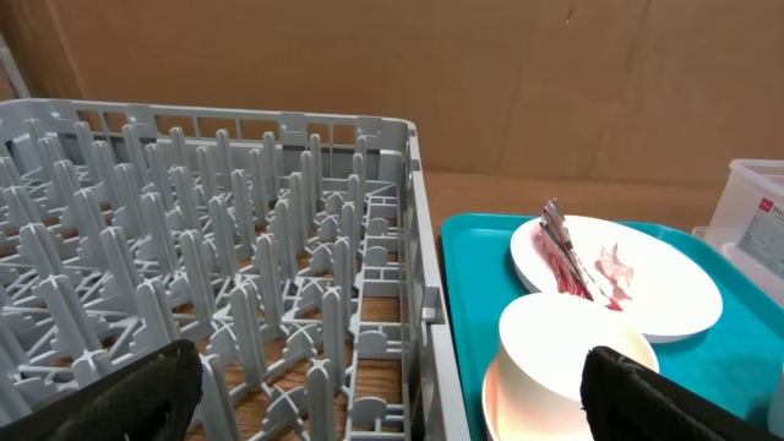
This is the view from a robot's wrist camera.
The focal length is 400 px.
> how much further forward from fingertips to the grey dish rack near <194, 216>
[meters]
0.277 m
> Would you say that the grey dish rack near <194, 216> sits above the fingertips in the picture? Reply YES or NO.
YES
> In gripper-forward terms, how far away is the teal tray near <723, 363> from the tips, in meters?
0.163 m
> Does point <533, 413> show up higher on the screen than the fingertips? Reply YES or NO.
NO
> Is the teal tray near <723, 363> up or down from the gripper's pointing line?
down
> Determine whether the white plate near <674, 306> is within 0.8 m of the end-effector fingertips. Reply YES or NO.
YES
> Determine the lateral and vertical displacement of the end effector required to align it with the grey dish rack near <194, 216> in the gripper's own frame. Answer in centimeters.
left: 19.3 cm / down: 9.2 cm
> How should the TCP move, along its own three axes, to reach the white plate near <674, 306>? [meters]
right: 0.254 m / down: 0.153 m / forward: 0.215 m
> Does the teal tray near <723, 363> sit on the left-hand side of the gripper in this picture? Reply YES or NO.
NO
